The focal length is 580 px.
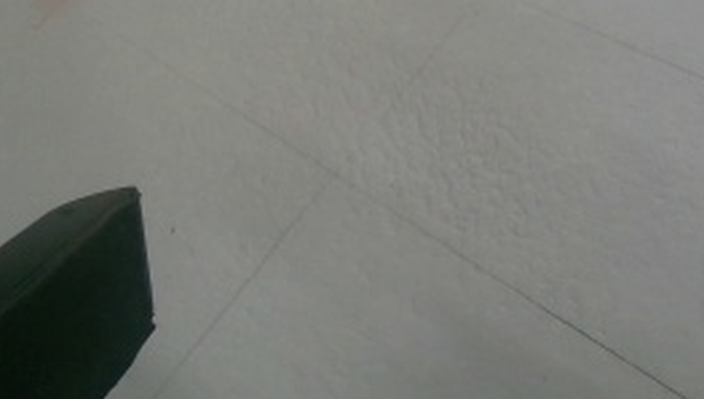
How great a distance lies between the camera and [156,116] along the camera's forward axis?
0.21 m

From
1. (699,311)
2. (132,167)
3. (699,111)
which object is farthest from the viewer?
(132,167)

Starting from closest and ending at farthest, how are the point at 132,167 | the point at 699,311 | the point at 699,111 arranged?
the point at 699,311
the point at 699,111
the point at 132,167

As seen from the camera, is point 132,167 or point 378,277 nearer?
point 378,277

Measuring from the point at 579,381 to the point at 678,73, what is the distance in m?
0.10

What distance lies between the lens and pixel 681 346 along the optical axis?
0.15 meters

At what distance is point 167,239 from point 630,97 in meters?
0.16

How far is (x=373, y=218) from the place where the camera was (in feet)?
0.60

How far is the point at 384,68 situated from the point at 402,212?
0.06m

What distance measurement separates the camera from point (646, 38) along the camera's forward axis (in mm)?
189

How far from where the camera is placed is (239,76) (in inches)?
8.42

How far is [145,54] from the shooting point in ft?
0.74

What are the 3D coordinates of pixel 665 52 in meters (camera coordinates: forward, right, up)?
(0.186, 0.105, 0.049)

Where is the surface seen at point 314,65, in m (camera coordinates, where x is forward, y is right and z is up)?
(0.210, -0.013, 0.049)

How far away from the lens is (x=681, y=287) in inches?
6.20

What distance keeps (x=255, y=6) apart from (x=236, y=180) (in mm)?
75

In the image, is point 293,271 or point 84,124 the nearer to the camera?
point 293,271

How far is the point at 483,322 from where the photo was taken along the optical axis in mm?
164

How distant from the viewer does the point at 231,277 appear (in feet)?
0.60

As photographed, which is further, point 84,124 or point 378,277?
point 84,124

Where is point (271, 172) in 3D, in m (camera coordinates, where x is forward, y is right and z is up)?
(0.195, -0.026, 0.009)

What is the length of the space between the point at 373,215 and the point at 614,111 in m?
0.08

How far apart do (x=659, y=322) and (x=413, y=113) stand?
97mm
